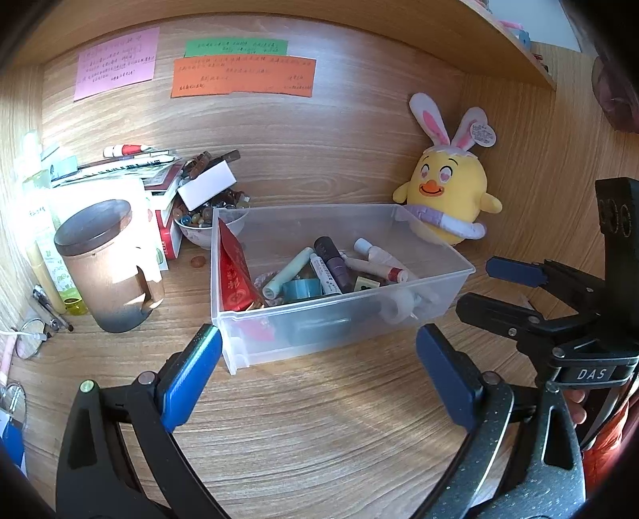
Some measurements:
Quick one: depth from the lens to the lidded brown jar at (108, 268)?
150 mm
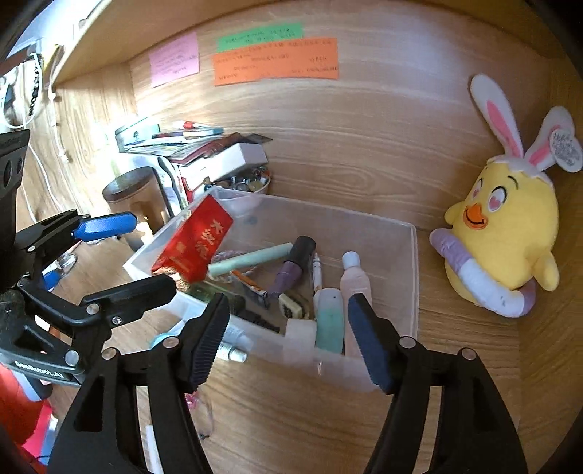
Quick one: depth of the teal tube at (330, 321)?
190 mm
